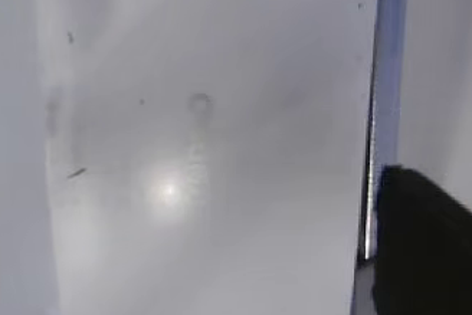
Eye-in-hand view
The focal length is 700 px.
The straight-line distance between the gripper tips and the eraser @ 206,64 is 3 centimetres.
